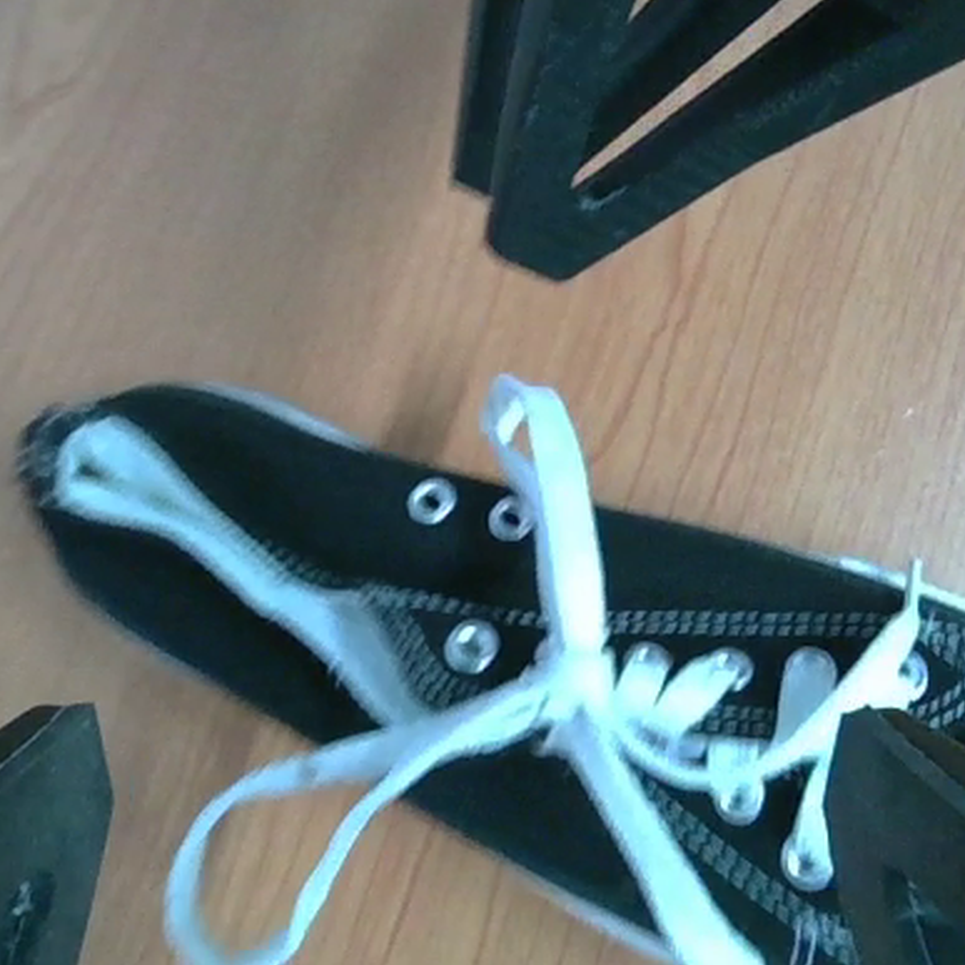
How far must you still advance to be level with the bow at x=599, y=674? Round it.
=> about 7 cm
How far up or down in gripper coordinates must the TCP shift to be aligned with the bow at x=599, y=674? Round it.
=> down 4 cm
